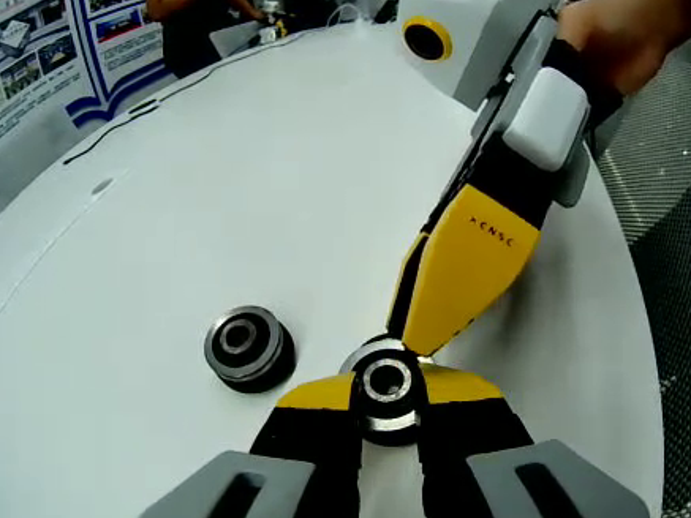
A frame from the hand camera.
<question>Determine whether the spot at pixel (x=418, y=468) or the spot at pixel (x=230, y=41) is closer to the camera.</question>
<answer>the spot at pixel (x=418, y=468)</answer>
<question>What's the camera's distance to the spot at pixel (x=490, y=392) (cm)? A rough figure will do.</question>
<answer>about 9 centimeters</answer>
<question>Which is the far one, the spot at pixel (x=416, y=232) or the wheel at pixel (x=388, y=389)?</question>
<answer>the spot at pixel (x=416, y=232)</answer>
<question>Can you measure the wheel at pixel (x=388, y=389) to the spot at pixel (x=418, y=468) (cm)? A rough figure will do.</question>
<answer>about 4 centimeters</answer>
